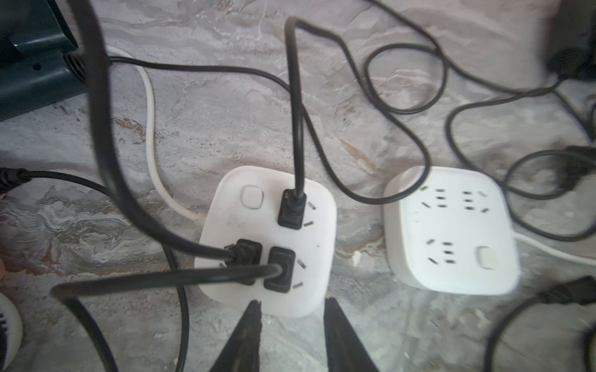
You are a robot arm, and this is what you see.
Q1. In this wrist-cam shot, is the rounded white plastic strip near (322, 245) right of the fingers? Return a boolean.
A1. true

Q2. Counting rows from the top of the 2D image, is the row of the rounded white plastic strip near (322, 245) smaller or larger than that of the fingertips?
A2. smaller

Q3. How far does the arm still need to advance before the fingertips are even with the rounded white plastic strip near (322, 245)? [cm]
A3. 5.8

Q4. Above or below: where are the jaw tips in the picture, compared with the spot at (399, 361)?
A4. above

